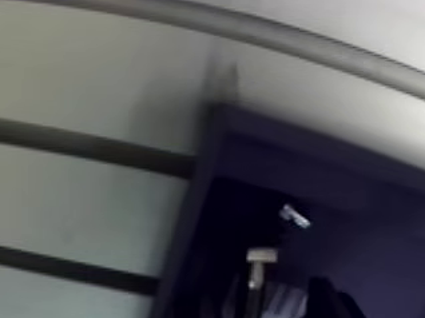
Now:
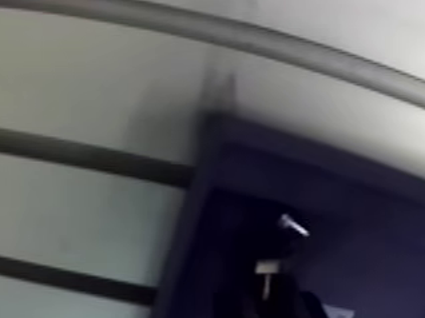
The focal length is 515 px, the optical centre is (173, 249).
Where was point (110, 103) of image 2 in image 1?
[112, 94]
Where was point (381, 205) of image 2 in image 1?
[382, 195]
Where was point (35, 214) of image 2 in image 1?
[38, 204]
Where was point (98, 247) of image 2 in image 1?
[100, 237]
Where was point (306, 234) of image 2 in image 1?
[308, 224]
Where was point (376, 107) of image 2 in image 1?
[377, 99]
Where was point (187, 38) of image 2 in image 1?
[190, 29]
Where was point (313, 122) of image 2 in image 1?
[315, 113]
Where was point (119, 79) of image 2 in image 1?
[122, 70]
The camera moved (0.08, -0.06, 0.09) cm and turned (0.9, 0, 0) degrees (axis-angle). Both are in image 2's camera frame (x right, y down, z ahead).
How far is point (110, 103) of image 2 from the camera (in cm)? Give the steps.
Match in image 1: (112, 94)
Lens distortion: too large to triangulate
Depth by eye ≈ 15.8 cm
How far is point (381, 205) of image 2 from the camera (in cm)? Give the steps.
Match in image 1: (382, 195)
Lens distortion: too large to triangulate
Depth by eye ≈ 14.2 cm
